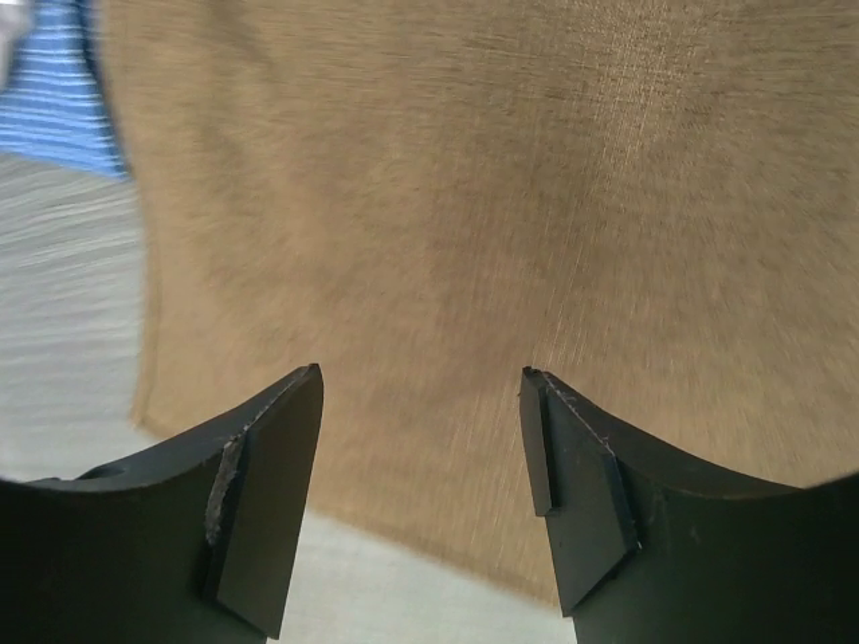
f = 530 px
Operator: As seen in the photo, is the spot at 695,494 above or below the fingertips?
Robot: below
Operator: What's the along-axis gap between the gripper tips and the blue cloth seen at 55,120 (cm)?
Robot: 15.3 cm
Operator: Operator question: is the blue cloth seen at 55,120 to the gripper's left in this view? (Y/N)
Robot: Y
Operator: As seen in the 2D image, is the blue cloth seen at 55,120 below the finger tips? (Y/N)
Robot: N
